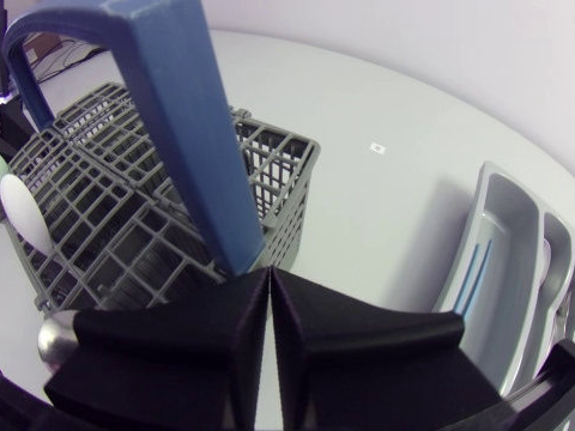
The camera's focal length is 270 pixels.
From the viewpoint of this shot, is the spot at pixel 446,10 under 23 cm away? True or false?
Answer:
False
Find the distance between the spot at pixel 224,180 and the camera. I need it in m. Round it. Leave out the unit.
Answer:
0.07
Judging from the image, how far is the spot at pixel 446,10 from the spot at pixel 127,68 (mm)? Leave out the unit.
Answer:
536
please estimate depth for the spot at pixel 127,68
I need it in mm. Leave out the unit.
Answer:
37
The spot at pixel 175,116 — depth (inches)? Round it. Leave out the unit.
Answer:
2
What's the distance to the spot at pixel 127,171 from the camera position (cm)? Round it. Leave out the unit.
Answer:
12
